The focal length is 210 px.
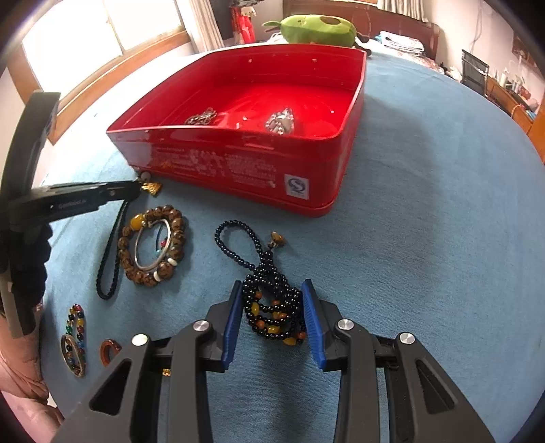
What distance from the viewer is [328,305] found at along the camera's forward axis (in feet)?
0.299

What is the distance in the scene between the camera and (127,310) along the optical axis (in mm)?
134

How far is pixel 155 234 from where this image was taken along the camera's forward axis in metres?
0.163

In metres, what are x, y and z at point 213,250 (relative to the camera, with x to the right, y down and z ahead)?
(-0.043, 0.014, 0.148)

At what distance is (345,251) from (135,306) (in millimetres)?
166

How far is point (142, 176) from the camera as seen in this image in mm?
197

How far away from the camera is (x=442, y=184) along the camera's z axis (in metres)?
0.146

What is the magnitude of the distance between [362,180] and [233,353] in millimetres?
156

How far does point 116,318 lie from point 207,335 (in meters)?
0.130

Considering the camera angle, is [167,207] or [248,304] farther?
[167,207]

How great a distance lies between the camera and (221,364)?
0.061m

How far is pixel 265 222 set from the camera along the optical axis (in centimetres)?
15.3

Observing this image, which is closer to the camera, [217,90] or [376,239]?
[376,239]

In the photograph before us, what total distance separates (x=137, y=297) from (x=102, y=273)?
0.061 m

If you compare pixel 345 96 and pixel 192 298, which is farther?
pixel 345 96

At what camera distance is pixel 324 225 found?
145 millimetres

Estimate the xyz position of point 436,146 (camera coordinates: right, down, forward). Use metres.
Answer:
(0.187, -0.098, 0.169)
